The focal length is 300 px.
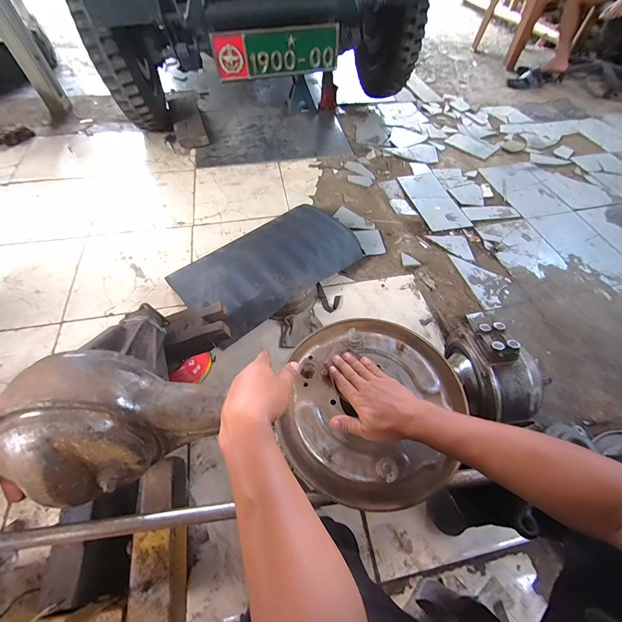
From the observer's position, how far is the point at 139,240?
115.1 cm

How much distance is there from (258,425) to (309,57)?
1.318 meters

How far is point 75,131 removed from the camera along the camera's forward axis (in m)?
1.522

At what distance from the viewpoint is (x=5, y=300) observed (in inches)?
38.99

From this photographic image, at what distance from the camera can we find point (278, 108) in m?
1.731

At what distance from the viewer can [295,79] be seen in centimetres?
160.6

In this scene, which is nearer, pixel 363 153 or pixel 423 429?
pixel 423 429

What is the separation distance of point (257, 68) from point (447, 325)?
1146 millimetres

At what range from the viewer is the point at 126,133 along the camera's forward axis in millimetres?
1534

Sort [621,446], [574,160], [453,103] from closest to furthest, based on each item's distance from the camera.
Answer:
[621,446], [574,160], [453,103]

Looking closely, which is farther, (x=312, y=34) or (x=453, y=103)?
(x=453, y=103)

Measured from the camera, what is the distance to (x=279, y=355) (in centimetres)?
91.9

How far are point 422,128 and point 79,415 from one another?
199.9 cm

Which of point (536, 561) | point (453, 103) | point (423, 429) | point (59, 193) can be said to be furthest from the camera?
point (453, 103)

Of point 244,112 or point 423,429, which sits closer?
point 423,429

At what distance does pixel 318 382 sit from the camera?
509 millimetres

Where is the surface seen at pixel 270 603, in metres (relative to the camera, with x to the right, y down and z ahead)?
(-0.032, 0.229, 0.233)

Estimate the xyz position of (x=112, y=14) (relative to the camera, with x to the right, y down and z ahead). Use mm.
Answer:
(-722, -1082, 1089)

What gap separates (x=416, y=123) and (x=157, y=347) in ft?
6.180

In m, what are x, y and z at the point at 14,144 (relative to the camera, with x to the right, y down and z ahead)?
(-1.431, -0.801, 1.443)

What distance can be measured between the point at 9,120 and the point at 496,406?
8.070 feet

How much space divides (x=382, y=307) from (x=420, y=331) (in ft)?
0.475

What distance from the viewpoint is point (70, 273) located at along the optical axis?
105.5 centimetres
